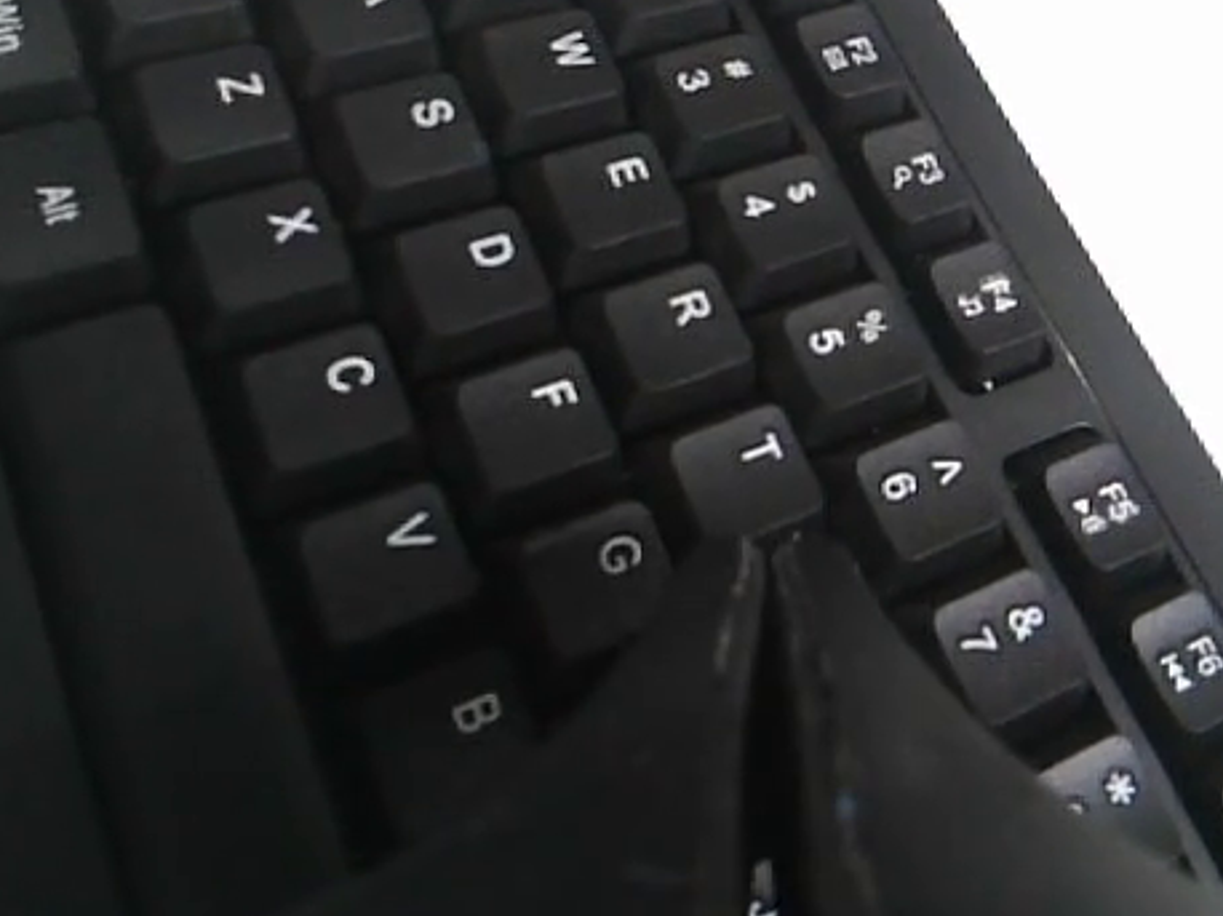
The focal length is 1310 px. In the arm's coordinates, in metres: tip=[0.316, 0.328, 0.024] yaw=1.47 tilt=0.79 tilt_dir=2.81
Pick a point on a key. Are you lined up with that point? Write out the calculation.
Key: pixel (41, 225)
Spot straight below the gripper: (729, 724)
Gap right in the image: about -0.073 m
Gap up in the image: about 0.048 m
Image right, in the arm's axes = (cos(yaw), sin(yaw)) = (cos(1.47), sin(1.47)) = (0.101, 0.995)
Image up, in the arm's axes = (-sin(yaw), cos(yaw)) = (-0.995, 0.101)
Move = gap right * image right + gap up * image up = -0.073 * (0.101, 0.995) + 0.048 * (-0.995, 0.101) = (-0.055, -0.068) m
Goal = tip + move = (0.316, 0.328) + (-0.055, -0.068) = (0.261, 0.260) m
Length of the move = sqrt((-0.055)^2 + (-0.068)^2) = 0.087 m
Lined up (within 0.02 m)? 0.087 >= 0.02, so no
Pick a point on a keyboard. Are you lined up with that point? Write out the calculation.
Keyboard: pixel (468, 188)
Spot straight below the gripper: (729, 724)
Gap right in the image: about -0.031 m
Gap up in the image: about 0.059 m
Image right, in the arm's axes = (cos(yaw), sin(yaw)) = (cos(1.47), sin(1.47)) = (0.101, 0.995)
Image up, in the arm's axes = (-sin(yaw), cos(yaw)) = (-0.995, 0.101)
Move = gap right * image right + gap up * image up = -0.031 * (0.101, 0.995) + 0.059 * (-0.995, 0.101) = (-0.062, -0.025) m
Goal = tip + move = (0.316, 0.328) + (-0.062, -0.025) = (0.254, 0.303) m
Length of the move = sqrt((-0.062)^2 + (-0.025)^2) = 0.067 m
Lined up (within 0.02 m)? 0.067 >= 0.02, so no
